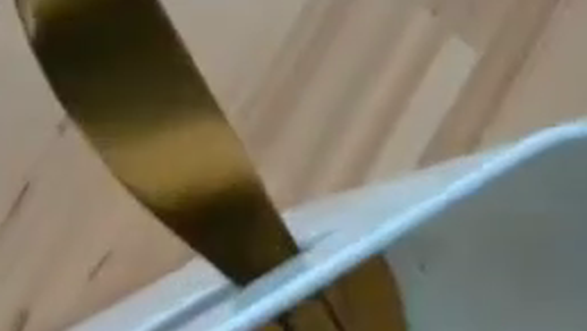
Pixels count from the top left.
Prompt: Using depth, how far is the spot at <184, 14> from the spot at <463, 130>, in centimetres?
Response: 6 centimetres or so.

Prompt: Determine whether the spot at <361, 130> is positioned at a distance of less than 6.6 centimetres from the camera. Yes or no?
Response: no

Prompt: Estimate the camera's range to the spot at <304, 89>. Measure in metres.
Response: Looks like 0.15 metres.

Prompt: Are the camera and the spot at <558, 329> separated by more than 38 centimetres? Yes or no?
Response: no

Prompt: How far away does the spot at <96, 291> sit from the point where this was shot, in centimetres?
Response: Somewhere near 14 centimetres.

